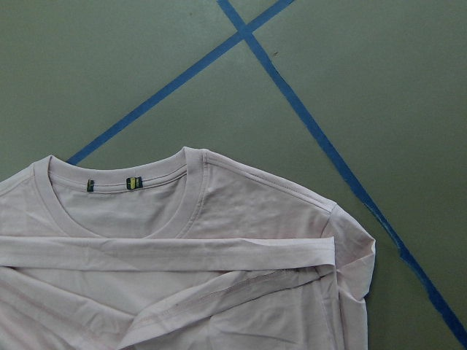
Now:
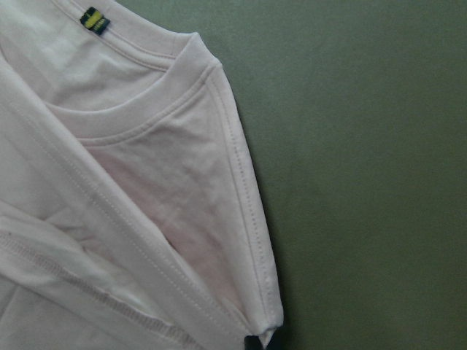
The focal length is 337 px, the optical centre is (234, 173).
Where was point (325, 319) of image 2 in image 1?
out of view
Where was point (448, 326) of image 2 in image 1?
out of view
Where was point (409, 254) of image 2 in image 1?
out of view
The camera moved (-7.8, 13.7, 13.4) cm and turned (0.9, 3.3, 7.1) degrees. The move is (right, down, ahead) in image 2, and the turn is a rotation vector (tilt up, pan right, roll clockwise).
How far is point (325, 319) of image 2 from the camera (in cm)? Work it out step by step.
Match in image 1: out of view, so can't triangulate
Depth ~ 17.9 cm
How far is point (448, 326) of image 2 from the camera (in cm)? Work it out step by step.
Match in image 1: out of view, so can't triangulate
Depth ~ 17.0 cm
